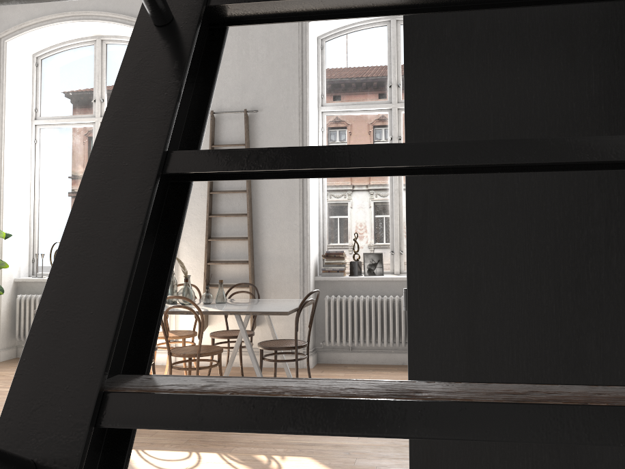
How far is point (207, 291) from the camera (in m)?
5.443
